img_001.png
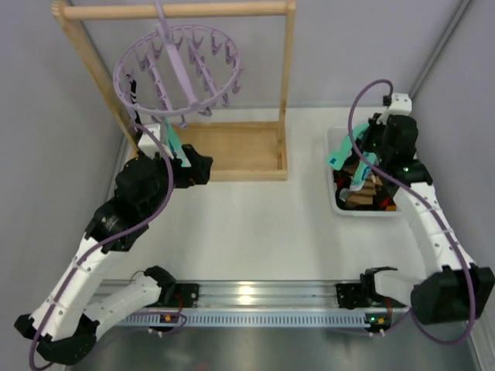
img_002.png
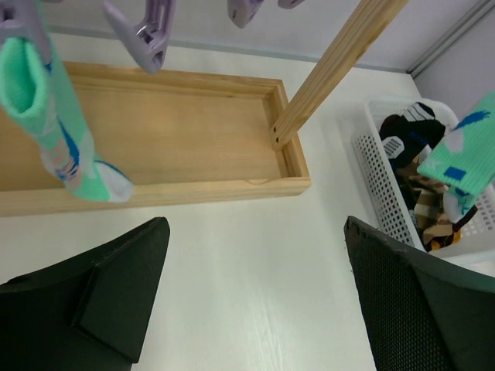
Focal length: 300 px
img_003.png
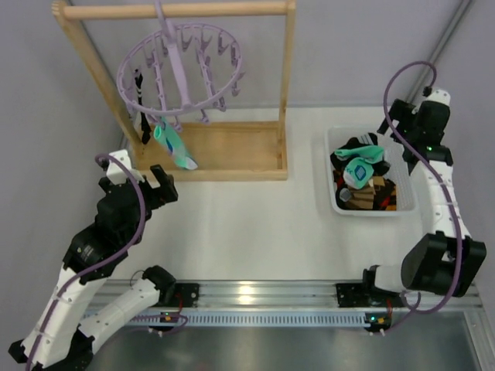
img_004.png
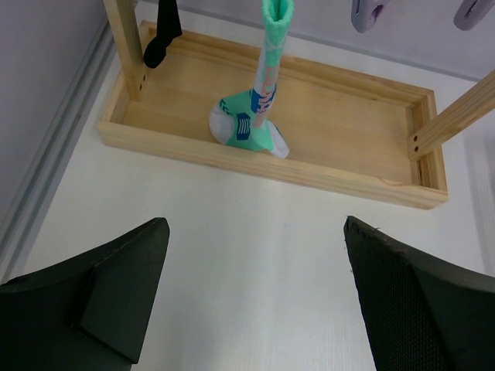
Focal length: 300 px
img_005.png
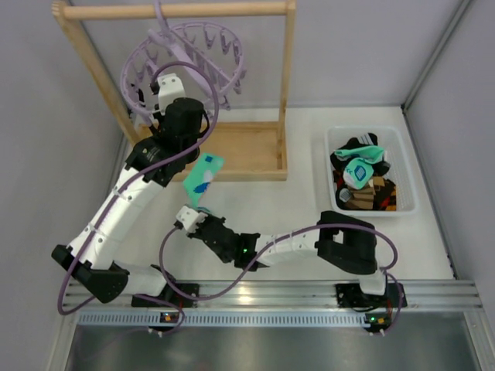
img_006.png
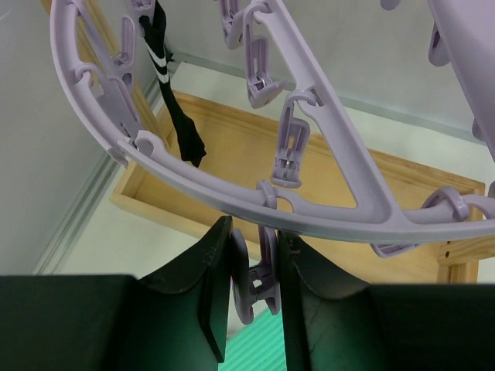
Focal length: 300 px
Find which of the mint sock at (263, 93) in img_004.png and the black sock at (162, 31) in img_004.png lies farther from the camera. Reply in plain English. That would be the black sock.
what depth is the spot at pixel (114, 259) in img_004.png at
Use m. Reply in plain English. It's about 0.096 metres away.
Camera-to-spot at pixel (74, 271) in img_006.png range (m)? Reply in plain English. The spot at pixel (74, 271) in img_006.png sits about 0.493 metres away.
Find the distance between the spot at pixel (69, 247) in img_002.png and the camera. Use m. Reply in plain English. 0.414 metres from the camera.
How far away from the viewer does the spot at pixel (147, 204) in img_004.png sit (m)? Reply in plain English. It's about 0.459 metres away.
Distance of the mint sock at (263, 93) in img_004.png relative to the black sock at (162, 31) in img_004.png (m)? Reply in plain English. My estimate is 0.298 metres.
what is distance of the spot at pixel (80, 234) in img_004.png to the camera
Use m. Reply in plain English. Maybe 0.426 metres.
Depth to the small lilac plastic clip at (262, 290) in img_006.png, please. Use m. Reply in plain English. The depth is 0.126 metres.
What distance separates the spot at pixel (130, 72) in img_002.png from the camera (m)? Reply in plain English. Somewhere near 0.505 metres.
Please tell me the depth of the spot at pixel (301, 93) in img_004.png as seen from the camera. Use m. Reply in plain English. Estimated at 0.588 metres.
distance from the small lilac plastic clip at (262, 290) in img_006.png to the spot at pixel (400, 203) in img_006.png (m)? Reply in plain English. Just about 0.475 metres.
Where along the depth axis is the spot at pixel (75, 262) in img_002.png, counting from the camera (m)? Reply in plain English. 0.091 metres from the camera.
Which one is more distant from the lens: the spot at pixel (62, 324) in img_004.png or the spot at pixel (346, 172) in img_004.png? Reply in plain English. the spot at pixel (346, 172) in img_004.png
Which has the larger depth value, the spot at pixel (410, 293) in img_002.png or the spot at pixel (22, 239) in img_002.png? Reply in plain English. The spot at pixel (22, 239) in img_002.png.
